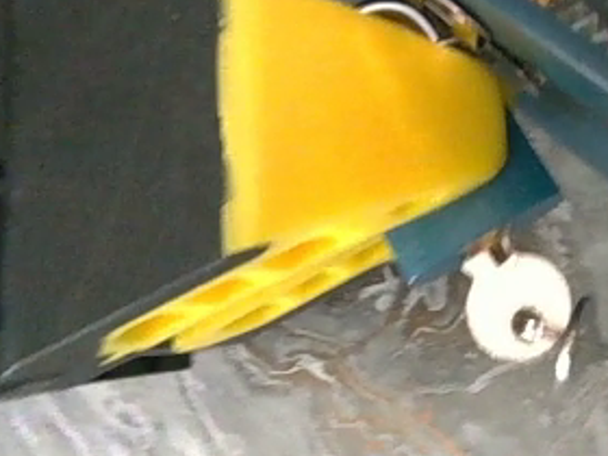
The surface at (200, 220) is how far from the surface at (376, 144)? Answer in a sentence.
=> The Euclidean distance from the surface at (376, 144) to the surface at (200, 220) measures 0.022 m.
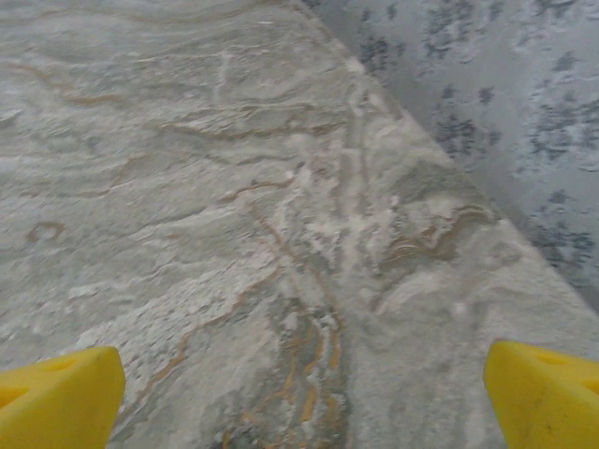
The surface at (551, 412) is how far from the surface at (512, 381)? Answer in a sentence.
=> The Euclidean distance from the surface at (512, 381) to the surface at (551, 412) measures 0.012 m.
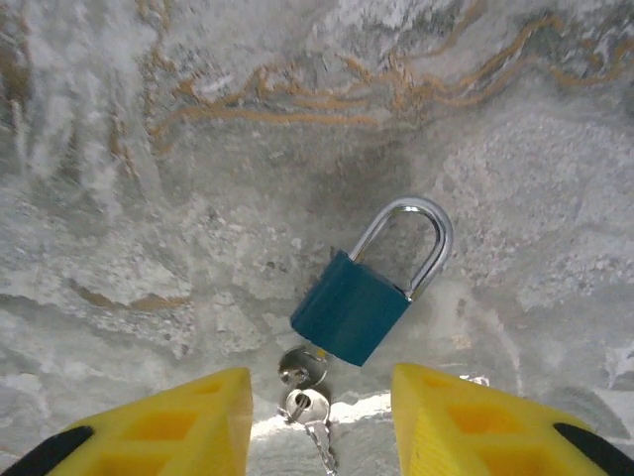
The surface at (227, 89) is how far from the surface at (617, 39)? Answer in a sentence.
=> The Euclidean distance from the surface at (617, 39) to the surface at (227, 89) measures 0.103 m.
